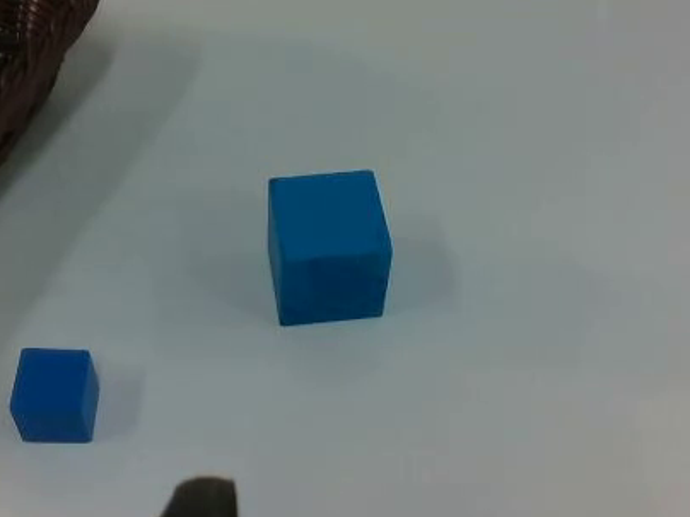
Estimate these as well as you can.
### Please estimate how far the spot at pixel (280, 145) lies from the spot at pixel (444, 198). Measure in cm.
9.4

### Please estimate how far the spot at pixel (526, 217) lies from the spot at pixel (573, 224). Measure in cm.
2.3

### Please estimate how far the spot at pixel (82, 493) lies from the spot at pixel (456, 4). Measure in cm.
38.7

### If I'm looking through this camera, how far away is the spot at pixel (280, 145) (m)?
0.565

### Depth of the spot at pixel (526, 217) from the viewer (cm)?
53.6

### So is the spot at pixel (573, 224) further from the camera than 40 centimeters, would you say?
yes

